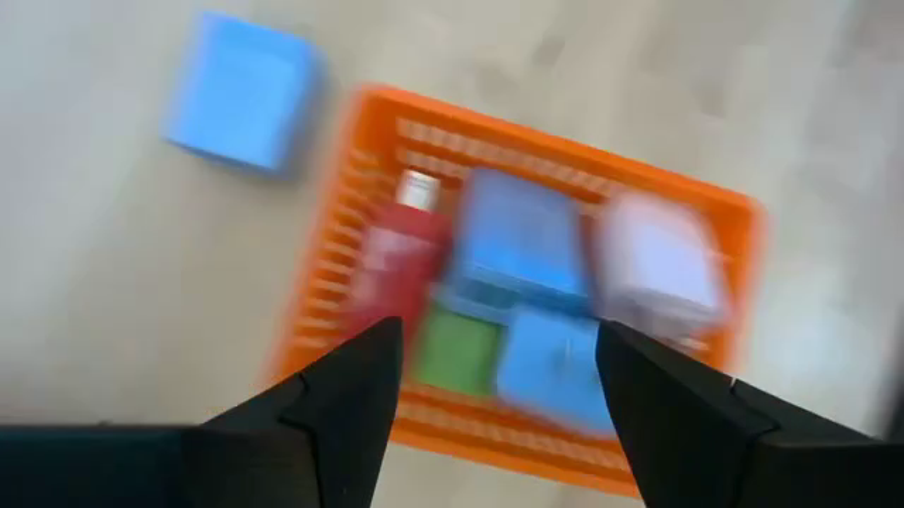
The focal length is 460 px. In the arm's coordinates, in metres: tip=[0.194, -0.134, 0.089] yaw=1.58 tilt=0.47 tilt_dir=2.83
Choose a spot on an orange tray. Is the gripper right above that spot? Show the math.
Orange tray: pixel (328, 254)
Spot straight below the gripper: (463, 327)
Offset right in the image ~ -0.046 m
Offset up in the image ~ 0.025 m
Image right, in the arm's axes = (cos(yaw), sin(yaw)) = (cos(1.58), sin(1.58)) = (-0.009, 1.000)
Image up, in the arm's axes = (-sin(yaw), cos(yaw)) = (-1.000, -0.009)
Move = offset right * image right + offset up * image up = -0.046 * (-0.009, 1.000) + 0.025 * (-1.000, -0.009) = (-0.025, -0.046) m
Target = tip + move = (0.194, -0.134) + (-0.025, -0.046) = (0.169, -0.180) m
Distance to move = sqrt((-0.025)**2 + (-0.046)**2) = 0.052 m
Lined up (within 0.02 m)? 0.052 >= 0.02, so no
